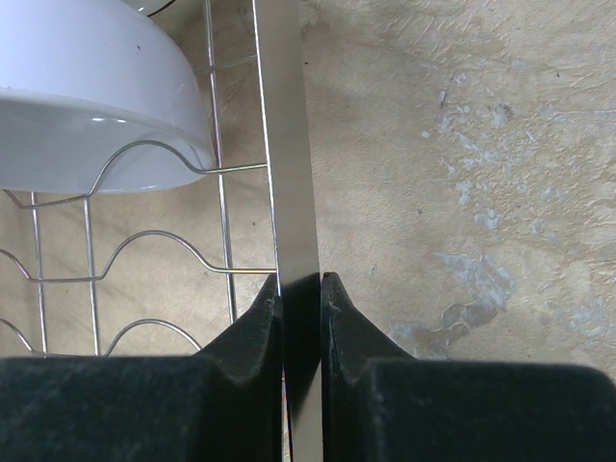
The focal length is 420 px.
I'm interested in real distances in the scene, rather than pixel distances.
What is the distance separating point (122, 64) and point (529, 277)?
155 millimetres

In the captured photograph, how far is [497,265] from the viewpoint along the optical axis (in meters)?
0.161

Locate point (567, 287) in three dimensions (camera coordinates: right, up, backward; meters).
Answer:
(0.094, -0.021, -0.151)

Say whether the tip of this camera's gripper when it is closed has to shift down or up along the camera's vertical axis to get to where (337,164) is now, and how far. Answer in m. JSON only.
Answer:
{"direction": "up", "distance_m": 0.048}

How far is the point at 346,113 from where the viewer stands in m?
0.186

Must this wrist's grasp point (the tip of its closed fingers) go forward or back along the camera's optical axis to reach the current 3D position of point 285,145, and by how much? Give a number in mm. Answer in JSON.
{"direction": "back", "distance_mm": 30}

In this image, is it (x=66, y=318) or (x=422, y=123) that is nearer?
(x=422, y=123)

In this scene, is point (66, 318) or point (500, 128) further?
point (66, 318)

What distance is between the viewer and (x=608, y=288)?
0.145 m

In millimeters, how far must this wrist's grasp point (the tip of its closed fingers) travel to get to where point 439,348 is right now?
68

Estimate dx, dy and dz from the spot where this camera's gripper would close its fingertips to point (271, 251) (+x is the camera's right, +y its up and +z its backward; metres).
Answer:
(-0.016, 0.008, -0.056)

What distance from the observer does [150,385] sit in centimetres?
3.3

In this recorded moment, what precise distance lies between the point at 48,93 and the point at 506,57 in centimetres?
15.3

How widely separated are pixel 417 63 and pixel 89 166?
0.157m

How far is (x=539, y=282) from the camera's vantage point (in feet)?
0.508

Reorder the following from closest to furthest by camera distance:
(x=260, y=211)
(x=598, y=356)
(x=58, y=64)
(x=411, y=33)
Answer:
(x=58, y=64) → (x=598, y=356) → (x=411, y=33) → (x=260, y=211)

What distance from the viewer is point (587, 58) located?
14.6 cm

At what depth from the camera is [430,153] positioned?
171 mm

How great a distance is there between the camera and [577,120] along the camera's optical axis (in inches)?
5.83

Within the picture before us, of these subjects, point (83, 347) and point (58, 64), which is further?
point (83, 347)

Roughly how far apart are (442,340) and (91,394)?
0.159 metres

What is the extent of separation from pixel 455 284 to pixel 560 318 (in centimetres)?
3.8

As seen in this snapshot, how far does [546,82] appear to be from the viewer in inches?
5.99

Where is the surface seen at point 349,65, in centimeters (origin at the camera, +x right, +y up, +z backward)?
(1.8, 7.3, -18.5)

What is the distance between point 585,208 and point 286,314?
11.5cm

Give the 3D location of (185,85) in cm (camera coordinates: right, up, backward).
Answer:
(-4.1, 4.9, -14.0)

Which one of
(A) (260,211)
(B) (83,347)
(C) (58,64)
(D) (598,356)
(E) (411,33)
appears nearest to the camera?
(C) (58,64)
